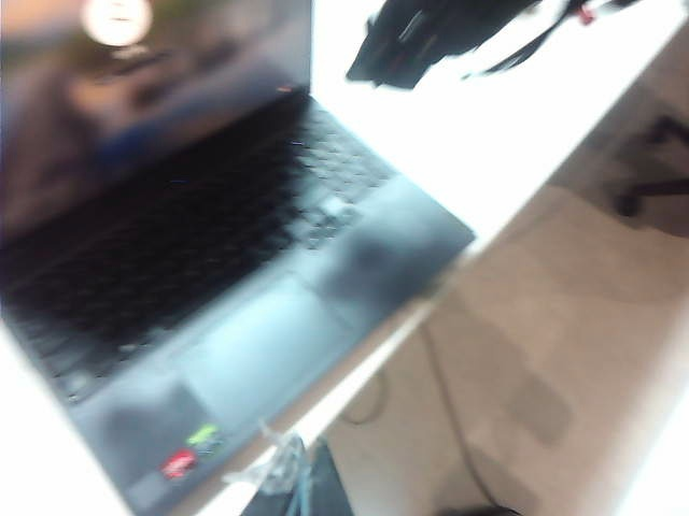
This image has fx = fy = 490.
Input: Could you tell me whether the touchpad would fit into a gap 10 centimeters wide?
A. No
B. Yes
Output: B
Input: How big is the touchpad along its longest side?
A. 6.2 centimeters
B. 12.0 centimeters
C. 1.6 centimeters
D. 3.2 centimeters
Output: B
